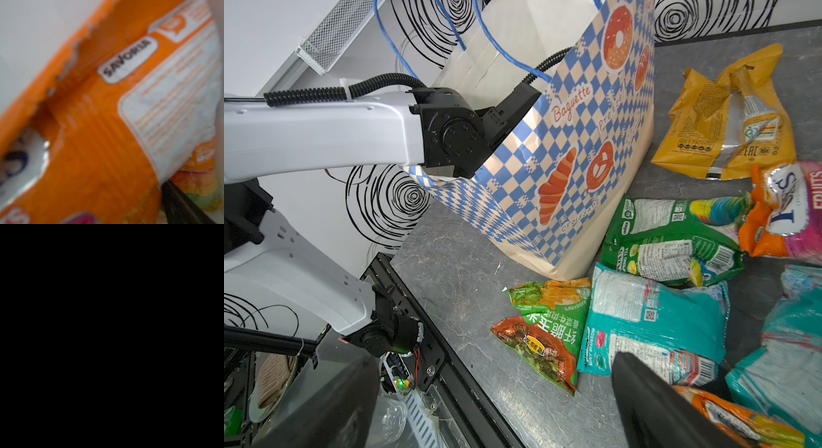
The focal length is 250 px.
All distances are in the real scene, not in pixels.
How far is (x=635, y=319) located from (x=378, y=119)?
1.068 feet

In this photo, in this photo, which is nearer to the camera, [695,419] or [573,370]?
[695,419]

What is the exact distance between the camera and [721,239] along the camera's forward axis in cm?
30.1

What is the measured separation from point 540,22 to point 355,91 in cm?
28.7

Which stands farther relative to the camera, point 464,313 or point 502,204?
point 464,313

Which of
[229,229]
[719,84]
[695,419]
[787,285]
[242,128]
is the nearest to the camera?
[695,419]

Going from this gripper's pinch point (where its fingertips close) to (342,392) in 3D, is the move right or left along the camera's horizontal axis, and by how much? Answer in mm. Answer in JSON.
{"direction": "left", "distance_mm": 40}

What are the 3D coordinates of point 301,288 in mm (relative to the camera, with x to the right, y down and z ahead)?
(-274, 74, 279)

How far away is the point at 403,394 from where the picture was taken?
41.7 cm

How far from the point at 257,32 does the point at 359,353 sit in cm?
63.0

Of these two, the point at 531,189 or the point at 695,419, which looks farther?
the point at 531,189

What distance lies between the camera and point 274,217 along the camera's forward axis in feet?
0.821

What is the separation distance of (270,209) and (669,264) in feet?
1.511

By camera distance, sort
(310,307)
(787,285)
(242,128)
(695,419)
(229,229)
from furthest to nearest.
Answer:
(310,307) → (787,285) → (229,229) → (242,128) → (695,419)

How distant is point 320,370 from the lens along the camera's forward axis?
1.864 feet

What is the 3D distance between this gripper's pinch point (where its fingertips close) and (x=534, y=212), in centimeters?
17.7

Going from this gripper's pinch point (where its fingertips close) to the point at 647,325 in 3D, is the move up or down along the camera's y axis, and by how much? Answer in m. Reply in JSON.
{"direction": "down", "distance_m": 0.052}

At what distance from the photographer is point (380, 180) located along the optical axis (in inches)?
25.08

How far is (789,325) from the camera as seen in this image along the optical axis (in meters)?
0.260

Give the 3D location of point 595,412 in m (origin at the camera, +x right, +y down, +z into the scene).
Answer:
(0.085, 0.214, 0.318)

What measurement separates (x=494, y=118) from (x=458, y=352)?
0.366 metres

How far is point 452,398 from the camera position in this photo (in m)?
0.399

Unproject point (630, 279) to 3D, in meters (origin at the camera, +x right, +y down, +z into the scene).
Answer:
(0.129, 0.064, 0.327)

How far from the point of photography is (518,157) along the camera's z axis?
216 millimetres

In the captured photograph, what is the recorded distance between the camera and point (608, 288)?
13.12 inches

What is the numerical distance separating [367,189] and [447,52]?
410 mm

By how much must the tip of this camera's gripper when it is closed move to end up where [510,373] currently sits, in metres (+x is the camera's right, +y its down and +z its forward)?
(-0.009, 0.162, 0.287)
